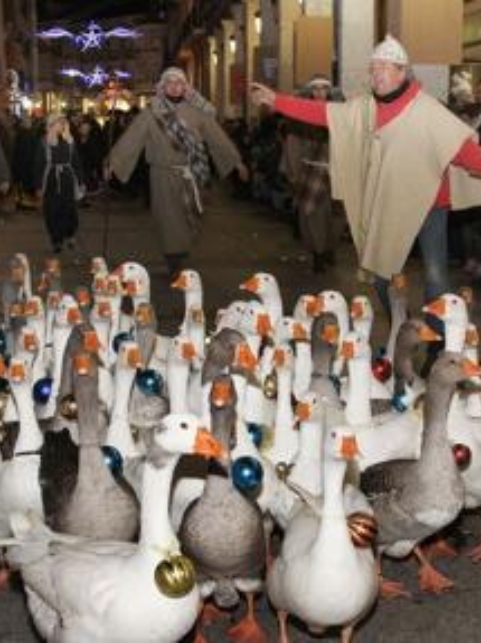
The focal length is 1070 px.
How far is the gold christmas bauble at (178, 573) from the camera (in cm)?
355.5
